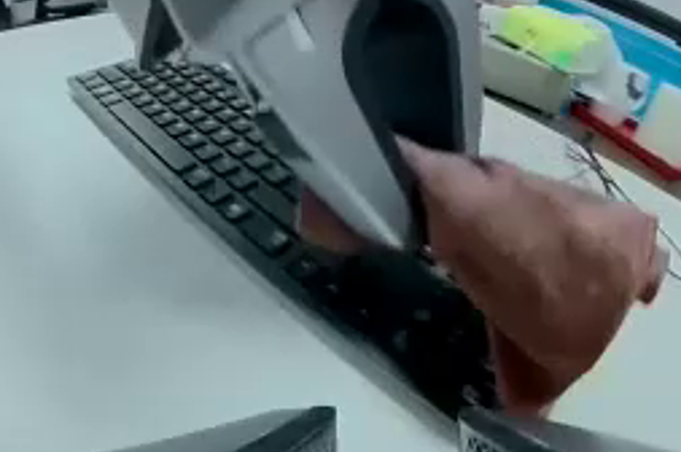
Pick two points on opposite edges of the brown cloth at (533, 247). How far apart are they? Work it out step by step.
Real size ≈ 6.3 cm
Endpoints: (458, 283), (627, 205)
Size in the image = sqrt((627 - 458)^2 + (283 - 205)^2) = 186 px
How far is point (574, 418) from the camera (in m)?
0.179
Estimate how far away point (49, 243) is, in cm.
18.2
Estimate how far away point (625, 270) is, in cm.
11.1
